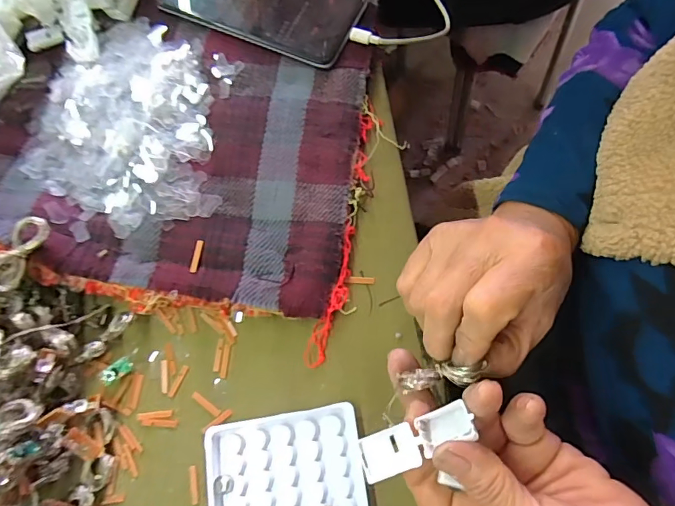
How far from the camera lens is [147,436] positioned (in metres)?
0.306

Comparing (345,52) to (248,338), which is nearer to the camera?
(248,338)

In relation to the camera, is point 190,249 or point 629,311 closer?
point 629,311

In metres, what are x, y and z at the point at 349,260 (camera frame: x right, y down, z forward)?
(0.010, 0.005, 0.317)

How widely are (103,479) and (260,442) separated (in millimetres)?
101

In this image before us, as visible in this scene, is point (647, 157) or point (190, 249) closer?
point (647, 157)

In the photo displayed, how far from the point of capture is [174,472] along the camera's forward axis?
29.8 cm

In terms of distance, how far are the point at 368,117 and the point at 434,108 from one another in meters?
0.908

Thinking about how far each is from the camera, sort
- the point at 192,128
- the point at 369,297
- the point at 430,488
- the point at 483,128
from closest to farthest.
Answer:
the point at 430,488
the point at 369,297
the point at 192,128
the point at 483,128

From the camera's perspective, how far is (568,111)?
30.4 centimetres

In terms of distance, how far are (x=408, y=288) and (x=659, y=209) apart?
0.132 meters

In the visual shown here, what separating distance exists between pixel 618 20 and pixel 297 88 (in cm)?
24.2

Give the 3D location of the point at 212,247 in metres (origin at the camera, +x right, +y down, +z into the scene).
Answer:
(-0.084, -0.004, 0.318)

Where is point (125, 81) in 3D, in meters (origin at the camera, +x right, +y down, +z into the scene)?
(-0.159, -0.130, 0.355)

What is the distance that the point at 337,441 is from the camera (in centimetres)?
28.2

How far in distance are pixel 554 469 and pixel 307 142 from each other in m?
0.254

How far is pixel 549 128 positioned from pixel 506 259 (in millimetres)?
155

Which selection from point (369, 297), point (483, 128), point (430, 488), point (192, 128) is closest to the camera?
point (430, 488)

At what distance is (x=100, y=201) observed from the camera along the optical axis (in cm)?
33.8

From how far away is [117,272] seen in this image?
0.323m

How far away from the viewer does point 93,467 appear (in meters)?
0.301

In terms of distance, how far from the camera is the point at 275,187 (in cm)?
32.6

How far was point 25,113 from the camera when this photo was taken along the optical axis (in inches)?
14.25
